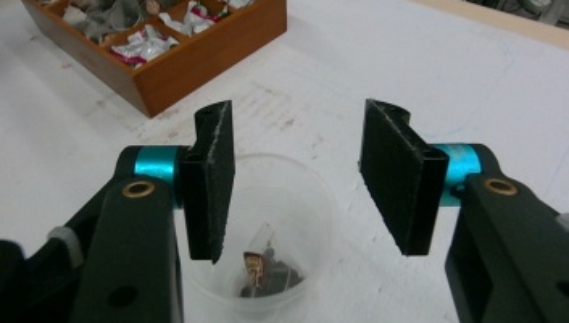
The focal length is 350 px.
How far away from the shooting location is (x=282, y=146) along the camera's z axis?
0.973 ft

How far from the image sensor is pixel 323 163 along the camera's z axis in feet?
0.928

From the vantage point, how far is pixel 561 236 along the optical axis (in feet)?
0.209

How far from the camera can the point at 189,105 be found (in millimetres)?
333

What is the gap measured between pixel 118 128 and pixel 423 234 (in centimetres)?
30.1

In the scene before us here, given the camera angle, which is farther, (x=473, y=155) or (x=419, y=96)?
(x=419, y=96)

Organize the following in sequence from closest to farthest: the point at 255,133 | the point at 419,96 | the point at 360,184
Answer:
1. the point at 360,184
2. the point at 255,133
3. the point at 419,96

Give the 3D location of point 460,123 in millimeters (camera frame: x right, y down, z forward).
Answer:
(151, -33, 306)

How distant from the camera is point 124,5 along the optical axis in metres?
0.366

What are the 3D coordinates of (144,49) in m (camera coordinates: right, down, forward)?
(-0.129, -0.103, 0.313)

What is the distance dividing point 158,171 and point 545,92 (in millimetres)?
369

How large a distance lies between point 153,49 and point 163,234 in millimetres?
293

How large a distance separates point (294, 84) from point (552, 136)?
0.224m

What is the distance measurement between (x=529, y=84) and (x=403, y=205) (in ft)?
1.076

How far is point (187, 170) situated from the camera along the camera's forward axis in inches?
3.16

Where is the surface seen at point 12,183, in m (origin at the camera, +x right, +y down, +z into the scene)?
(-0.228, 0.018, 0.283)

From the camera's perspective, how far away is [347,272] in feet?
0.748

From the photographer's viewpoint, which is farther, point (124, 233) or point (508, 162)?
point (508, 162)

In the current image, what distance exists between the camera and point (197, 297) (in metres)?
0.220

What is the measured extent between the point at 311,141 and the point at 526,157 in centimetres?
16.8

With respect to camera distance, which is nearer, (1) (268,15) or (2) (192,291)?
(2) (192,291)

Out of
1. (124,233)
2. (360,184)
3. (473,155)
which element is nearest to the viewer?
(124,233)

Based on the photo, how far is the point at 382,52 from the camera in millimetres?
375
